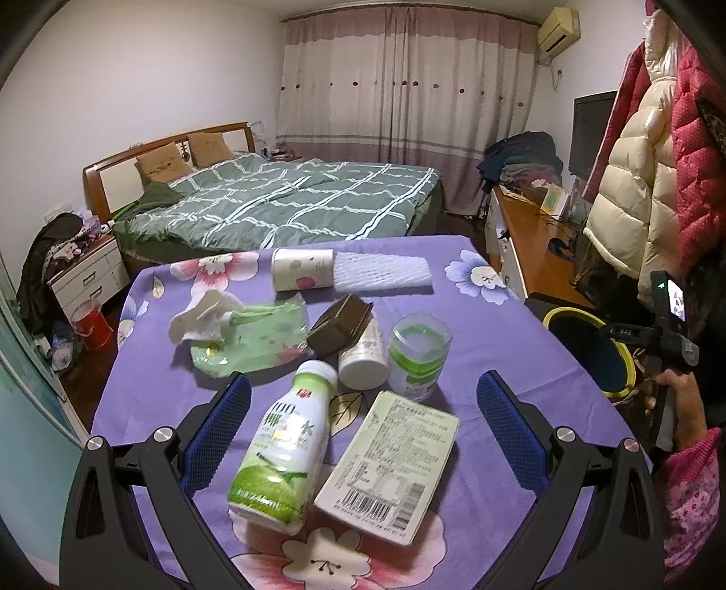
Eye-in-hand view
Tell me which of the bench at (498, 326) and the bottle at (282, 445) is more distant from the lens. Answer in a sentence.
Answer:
Ranking the bench at (498, 326) and the bottle at (282, 445) by depth, the farther comes out as the bench.
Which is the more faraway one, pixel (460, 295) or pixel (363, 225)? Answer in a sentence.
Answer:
Comparing pixel (363, 225) and pixel (460, 295), the more distant object is pixel (363, 225).
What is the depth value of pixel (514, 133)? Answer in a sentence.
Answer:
From the lens, pixel (514, 133) is about 230.3 cm away.
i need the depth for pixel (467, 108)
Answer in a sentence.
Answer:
Judging by eye, pixel (467, 108) is 227.1 cm from the camera.
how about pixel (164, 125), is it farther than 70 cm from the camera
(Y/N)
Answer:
Y
